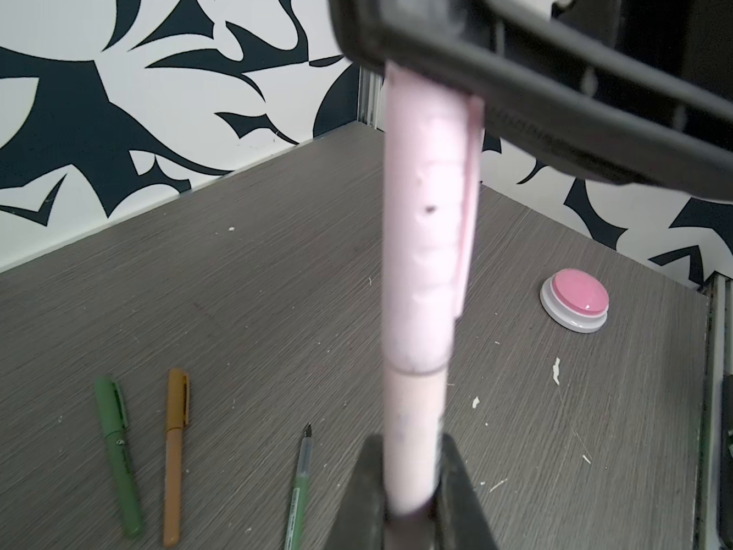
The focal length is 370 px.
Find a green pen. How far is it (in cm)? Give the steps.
Pixel: (108, 391)
Edges: (105, 376), (136, 536)
Span in pixels = sqrt((136 - 105)^2 + (536 - 376)^2) = 163 px
Actual span: about 13.4 cm
Distance = focal length * actual span / span in pixels = 370 * 13.4 / 163 = 30.4 cm
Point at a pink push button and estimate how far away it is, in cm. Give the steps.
Pixel: (573, 295)
Edges: (559, 323), (592, 276)
Span in pixels = sqrt((592 - 559)^2 + (323 - 276)^2) = 57 px
Actual span: about 7.9 cm
Distance = focal length * actual span / span in pixels = 370 * 7.9 / 57 = 51.3 cm
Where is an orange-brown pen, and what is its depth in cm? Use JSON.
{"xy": [178, 402], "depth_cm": 33.4}
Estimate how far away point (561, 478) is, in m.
0.345
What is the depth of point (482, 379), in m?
0.408
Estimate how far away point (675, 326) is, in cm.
50.4
